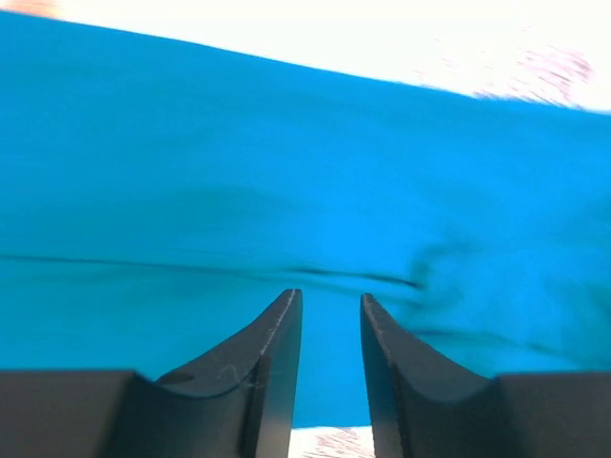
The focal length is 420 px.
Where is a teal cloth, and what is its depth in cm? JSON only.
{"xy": [184, 183], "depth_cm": 21.4}
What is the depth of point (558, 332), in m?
0.284
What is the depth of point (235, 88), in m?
0.210
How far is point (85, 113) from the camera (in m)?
0.198
